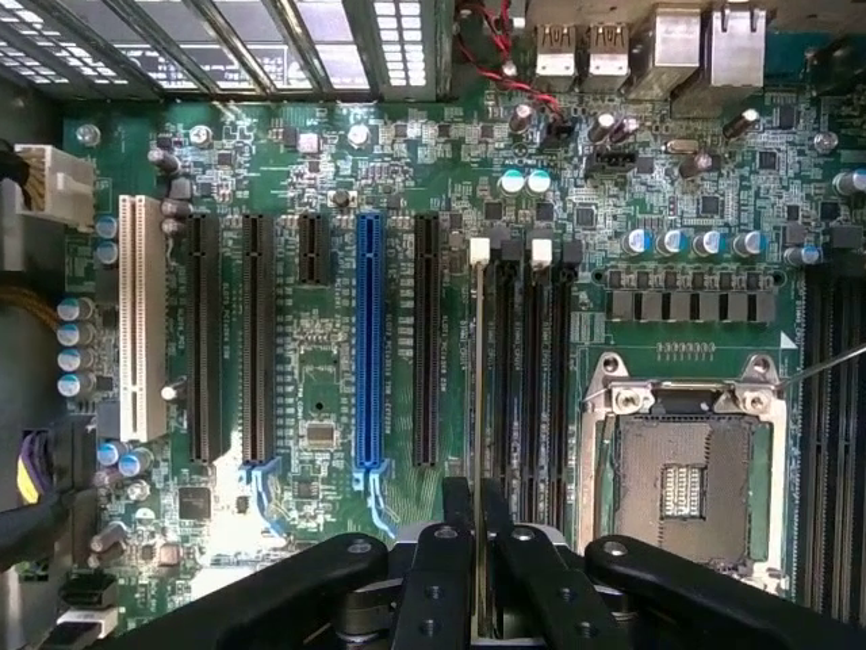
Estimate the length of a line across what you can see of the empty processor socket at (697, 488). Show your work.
Real size ~ 4.9 cm
Opposite edges: (616, 484), (747, 491)
Size in pixels = sqrt((747 - 616)**2 + (491 - 484)**2) = 131 px
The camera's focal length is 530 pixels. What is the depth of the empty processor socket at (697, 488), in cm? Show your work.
Depth = focal length * real size / size in pixels = 530 * 4.9 / 131 = 19.8 cm
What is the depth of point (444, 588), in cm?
8.6
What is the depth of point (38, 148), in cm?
17.2
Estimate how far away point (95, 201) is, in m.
0.197
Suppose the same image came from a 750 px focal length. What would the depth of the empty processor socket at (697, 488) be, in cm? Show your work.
Depth = focal length * real size / size in pixels = 750 * 4.9 / 131 = 28.1 cm
